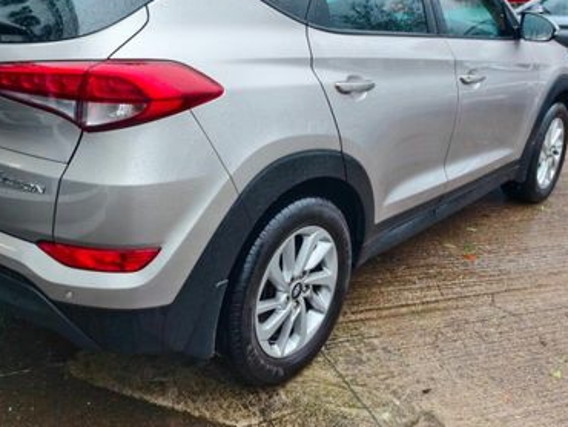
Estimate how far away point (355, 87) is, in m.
2.029
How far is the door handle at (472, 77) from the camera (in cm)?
276.9
